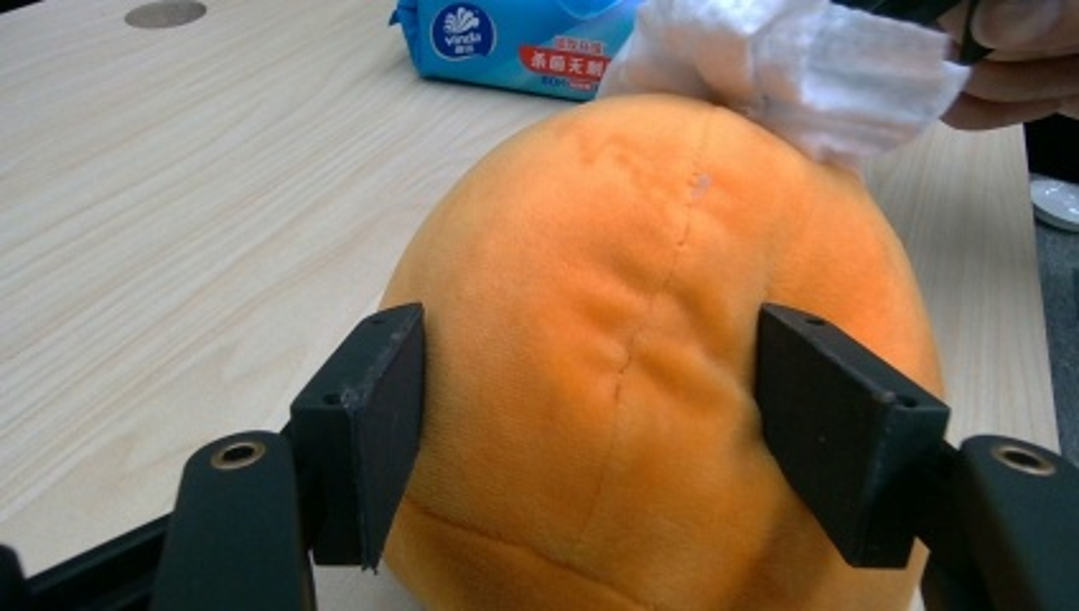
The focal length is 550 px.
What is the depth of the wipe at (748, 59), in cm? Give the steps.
Real size ≈ 6.5 cm
Edge pixels: (634, 29), (941, 112)
Apparent size = sqrt((941 - 634)^2 + (112 - 29)^2) = 318 px
Depth = focal length * real size / apparent size = 550 * 6.5 / 318 = 11.2 cm
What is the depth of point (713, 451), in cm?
8.2
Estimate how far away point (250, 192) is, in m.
0.246
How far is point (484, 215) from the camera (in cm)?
9.1
